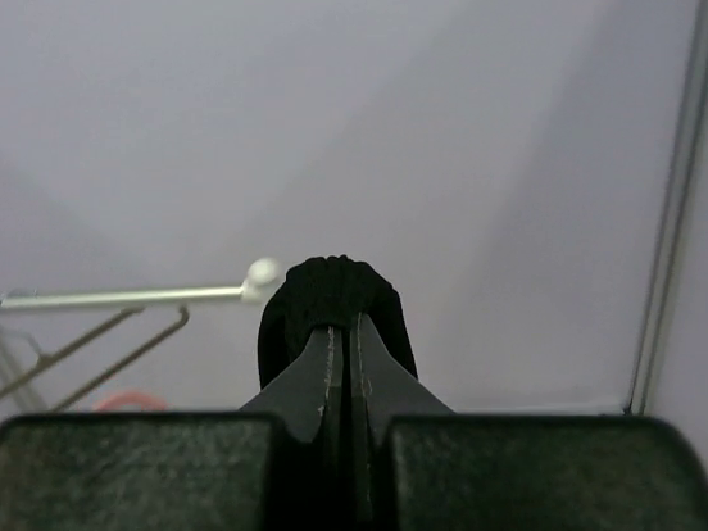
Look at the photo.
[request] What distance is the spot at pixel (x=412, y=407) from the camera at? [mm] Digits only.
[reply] 80
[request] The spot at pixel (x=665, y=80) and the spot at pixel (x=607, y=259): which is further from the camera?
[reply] spot at pixel (x=607, y=259)
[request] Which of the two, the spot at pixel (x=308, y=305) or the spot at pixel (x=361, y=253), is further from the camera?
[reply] spot at pixel (x=361, y=253)
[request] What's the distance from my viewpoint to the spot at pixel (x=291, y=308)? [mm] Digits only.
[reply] 138
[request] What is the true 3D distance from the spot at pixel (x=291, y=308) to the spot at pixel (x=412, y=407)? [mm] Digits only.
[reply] 64
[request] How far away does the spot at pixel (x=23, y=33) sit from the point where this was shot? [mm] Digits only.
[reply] 667
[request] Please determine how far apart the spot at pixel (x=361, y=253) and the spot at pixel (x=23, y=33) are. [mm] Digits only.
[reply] 566
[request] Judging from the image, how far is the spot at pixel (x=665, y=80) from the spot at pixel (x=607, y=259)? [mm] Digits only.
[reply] 275
